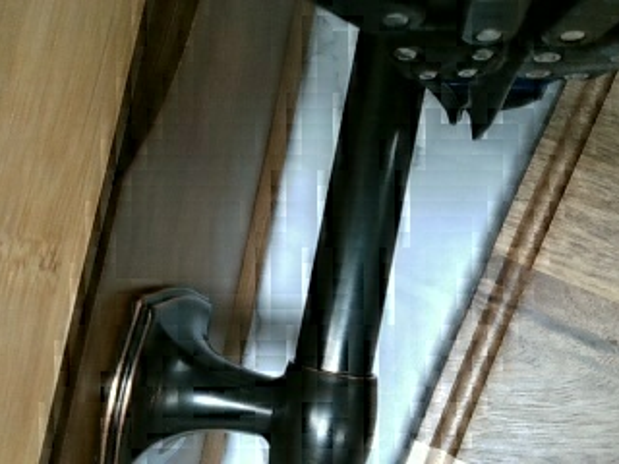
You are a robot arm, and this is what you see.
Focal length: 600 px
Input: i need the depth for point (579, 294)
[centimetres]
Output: About 20 cm.
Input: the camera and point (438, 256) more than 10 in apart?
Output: no
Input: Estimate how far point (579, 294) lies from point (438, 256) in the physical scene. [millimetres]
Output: ~49 mm
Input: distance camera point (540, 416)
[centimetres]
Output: Estimated at 20 cm.
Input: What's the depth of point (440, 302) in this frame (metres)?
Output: Maybe 0.21 m.
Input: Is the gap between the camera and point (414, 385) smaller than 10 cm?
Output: no
